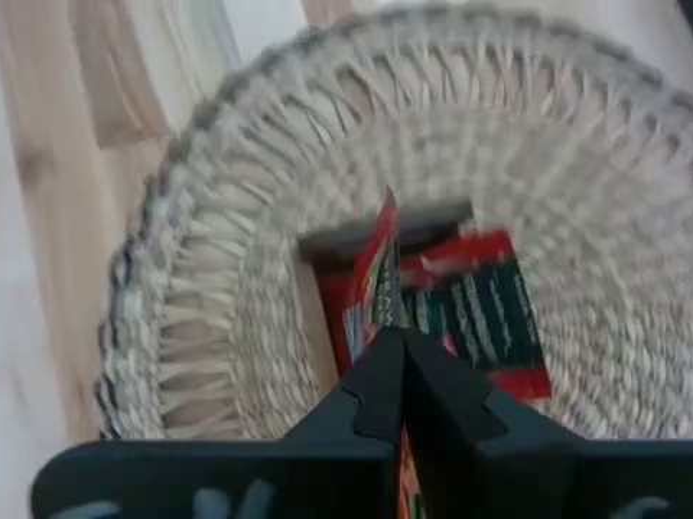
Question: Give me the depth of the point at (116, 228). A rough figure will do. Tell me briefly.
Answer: I'd estimate 25 centimetres.

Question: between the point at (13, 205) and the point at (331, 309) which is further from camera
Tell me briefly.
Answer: The point at (13, 205), I'd say.

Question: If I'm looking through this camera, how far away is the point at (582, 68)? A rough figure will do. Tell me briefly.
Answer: The camera is 27 centimetres from the point at (582, 68).

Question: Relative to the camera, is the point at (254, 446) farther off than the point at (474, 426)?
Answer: No

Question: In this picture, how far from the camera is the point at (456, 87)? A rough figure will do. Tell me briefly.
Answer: It's 27 centimetres away.

